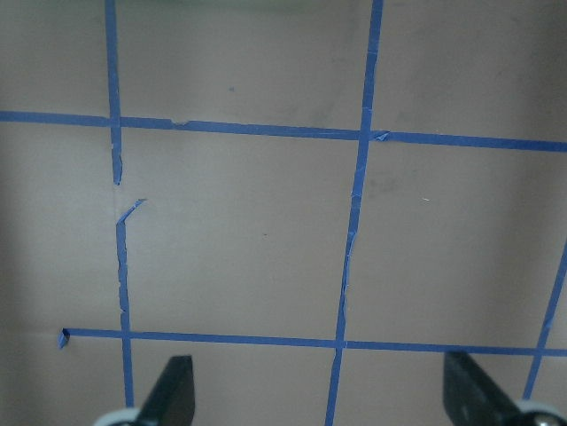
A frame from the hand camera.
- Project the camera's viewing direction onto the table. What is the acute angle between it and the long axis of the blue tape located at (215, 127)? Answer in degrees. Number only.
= 85
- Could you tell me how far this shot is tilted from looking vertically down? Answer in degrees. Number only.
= 17
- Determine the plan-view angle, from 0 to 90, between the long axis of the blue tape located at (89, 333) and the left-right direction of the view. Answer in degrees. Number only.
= 0
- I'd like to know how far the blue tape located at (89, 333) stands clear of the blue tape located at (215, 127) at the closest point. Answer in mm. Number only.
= 227
